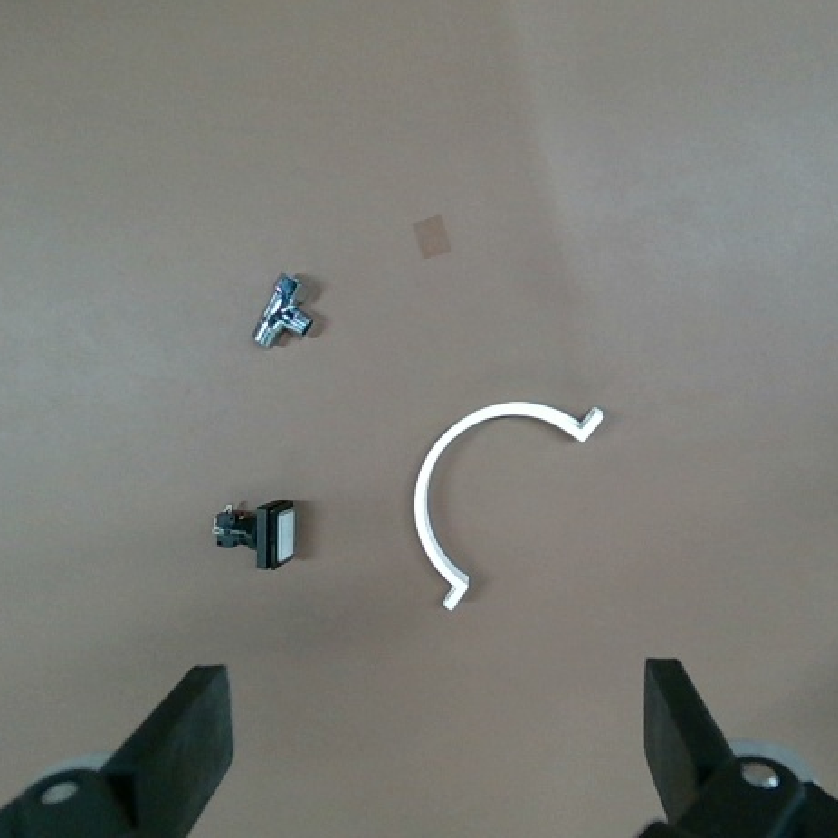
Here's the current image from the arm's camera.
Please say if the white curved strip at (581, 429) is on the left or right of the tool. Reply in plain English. Confirmed: right.
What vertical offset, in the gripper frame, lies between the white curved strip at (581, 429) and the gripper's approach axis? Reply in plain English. That's 1.4 cm up, gripper frame.
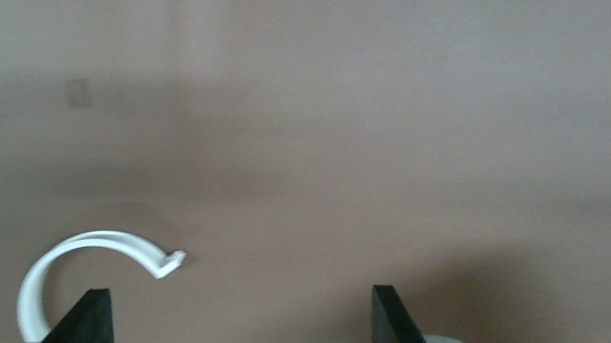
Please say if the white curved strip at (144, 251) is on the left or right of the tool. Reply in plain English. Confirmed: left.
